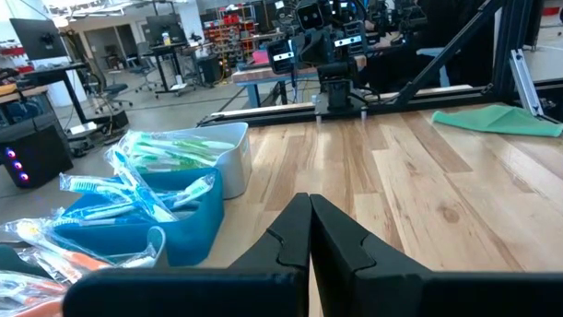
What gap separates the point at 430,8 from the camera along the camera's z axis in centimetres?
164.9

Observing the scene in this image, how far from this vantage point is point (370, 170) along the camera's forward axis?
47.9 centimetres

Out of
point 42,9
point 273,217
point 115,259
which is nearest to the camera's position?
point 115,259

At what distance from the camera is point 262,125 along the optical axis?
0.774 meters

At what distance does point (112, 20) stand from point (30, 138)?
2465mm

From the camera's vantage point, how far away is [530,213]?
1.107 feet

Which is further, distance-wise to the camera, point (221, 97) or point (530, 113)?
point (221, 97)

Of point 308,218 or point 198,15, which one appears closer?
point 308,218

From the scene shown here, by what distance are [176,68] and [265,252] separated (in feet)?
18.227

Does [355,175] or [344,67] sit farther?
[344,67]

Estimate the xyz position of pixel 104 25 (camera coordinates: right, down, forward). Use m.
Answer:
(-2.658, -2.001, 4.464)

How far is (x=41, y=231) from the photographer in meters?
0.304

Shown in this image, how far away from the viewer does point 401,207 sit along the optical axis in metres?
0.382

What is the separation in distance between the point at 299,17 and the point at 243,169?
302 millimetres

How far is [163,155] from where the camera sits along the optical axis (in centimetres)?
47.3

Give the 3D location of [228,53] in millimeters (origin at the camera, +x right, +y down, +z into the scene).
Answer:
(-835, -1664, 4756)

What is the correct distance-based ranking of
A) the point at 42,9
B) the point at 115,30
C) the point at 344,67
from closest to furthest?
the point at 344,67 → the point at 42,9 → the point at 115,30

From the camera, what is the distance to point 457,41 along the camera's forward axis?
64.0cm

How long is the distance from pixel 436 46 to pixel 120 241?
192.1 cm

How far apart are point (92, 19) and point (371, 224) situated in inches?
215.95

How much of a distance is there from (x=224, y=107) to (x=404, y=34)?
2686mm

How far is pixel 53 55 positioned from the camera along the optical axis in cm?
358.7

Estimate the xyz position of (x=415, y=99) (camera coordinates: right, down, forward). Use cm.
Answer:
(33.0, -14.5, 73.4)
